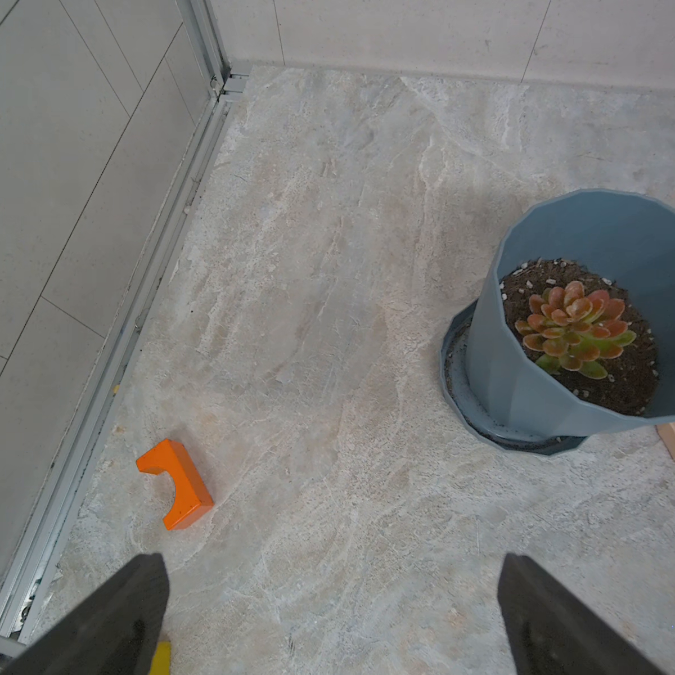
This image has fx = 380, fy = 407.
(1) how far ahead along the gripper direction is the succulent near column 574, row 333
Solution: 6.0 inches.
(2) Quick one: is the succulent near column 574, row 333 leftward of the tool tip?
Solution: No.
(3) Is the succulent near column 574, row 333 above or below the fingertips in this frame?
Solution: Above.
